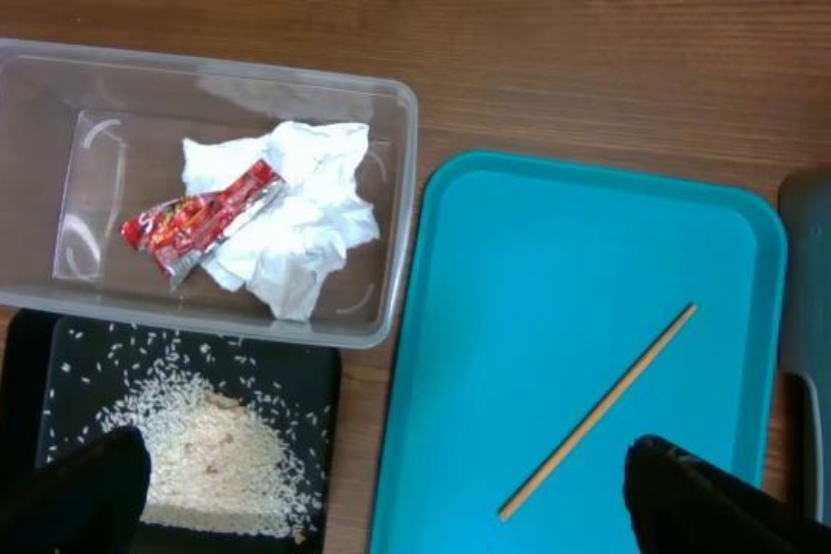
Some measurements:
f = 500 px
After going 8 inches forward, am I still short of the red wrapper near (183, 228)?
Yes

tcp to the white tissue near (280, 256) along the approach axis, how far
Give it in inches. Leave out the unit.
12.1

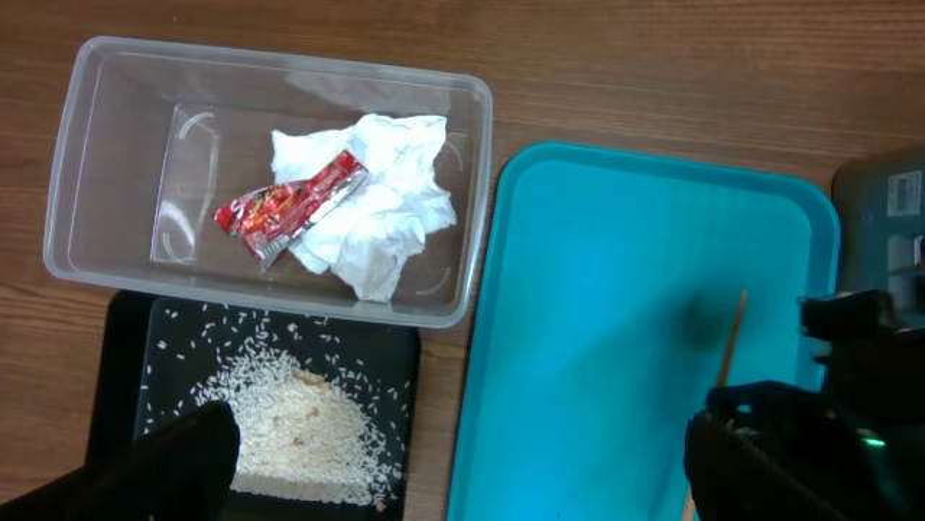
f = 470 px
After going 20 inches forward, am I still short of the white tissue near (364, 239)?
No

tcp to the black tray near (142, 324) along the approach axis, how far
Give it in inches. Leave out the unit.
11.3

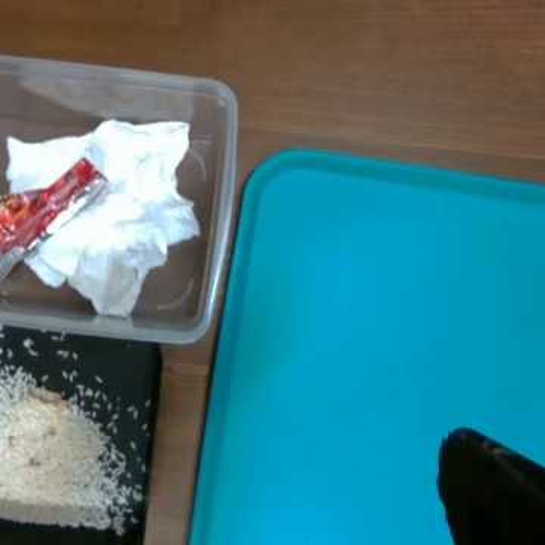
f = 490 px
After going 29 inches forward, am I still short of the white tissue near (106, 249)?
No

tcp to the red wrapper near (2, 226) along the approach axis, how far
Give it in inches. Leave out the unit.
12.4

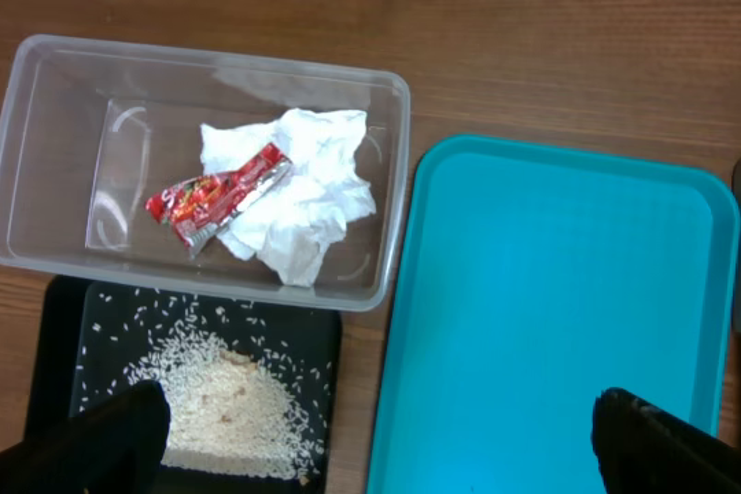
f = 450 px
After going 5 inches forward, am I still short of the white tissue near (288, 227)?
Yes

tcp to the black tray near (306, 328) along the approach axis, how far
Give it in inches. Leave out the unit.
10.9

